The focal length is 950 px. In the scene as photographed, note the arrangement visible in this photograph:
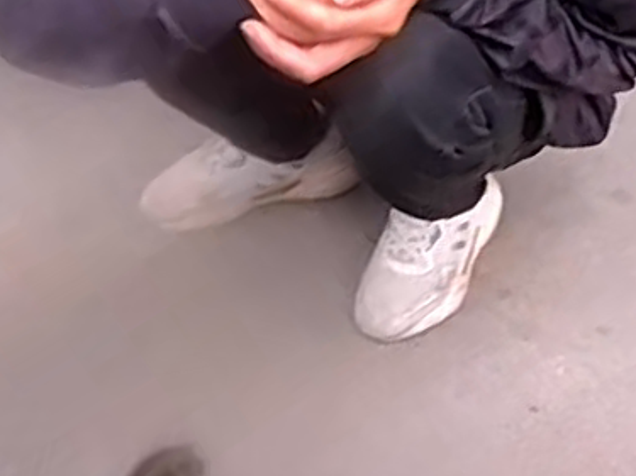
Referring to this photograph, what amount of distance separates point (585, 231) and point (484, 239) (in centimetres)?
14.4

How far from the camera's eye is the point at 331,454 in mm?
929

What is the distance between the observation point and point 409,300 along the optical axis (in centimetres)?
103.3

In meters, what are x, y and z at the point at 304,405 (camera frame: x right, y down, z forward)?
(-0.014, 0.174, 0.981)

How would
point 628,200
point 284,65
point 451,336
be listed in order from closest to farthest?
point 284,65
point 451,336
point 628,200

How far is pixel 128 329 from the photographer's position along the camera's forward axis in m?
1.05

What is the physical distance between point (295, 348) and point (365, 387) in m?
0.09

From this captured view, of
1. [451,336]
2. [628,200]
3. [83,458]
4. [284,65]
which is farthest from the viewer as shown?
[628,200]

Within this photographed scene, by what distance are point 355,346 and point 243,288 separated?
147mm

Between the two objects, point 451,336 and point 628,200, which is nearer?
point 451,336

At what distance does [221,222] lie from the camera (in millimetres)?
1125

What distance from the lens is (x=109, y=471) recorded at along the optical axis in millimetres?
908

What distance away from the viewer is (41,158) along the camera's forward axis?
1214 millimetres

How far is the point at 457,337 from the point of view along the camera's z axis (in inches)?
40.50

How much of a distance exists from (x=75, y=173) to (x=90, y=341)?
0.860 feet

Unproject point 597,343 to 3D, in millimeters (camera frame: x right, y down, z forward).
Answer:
(306, 115, 1010)

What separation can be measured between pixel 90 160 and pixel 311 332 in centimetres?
36.6

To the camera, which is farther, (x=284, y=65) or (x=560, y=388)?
(x=560, y=388)

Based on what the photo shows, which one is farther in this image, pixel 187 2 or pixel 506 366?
pixel 506 366

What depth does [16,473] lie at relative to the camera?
90.9 centimetres

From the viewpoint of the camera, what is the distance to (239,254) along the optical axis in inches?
43.46

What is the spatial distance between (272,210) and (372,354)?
0.726 ft

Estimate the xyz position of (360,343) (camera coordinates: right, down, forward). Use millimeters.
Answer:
(46, 115, 1031)
